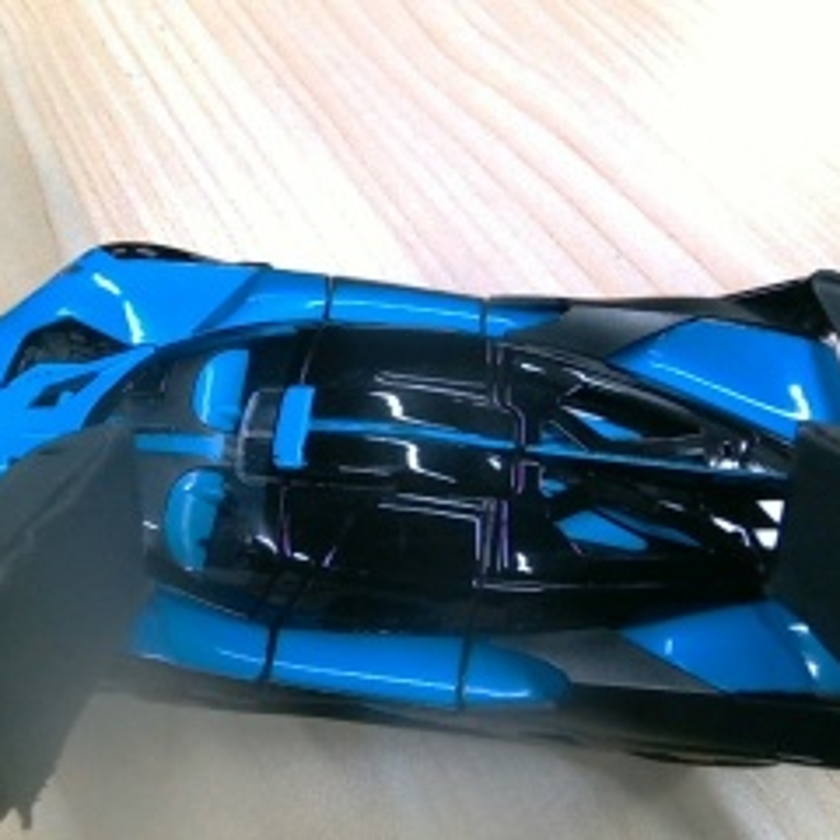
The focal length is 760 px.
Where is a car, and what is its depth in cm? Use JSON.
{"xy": [467, 481], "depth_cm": 9.4}
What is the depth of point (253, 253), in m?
0.153
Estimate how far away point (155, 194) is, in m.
0.159
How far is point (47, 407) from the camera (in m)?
0.112
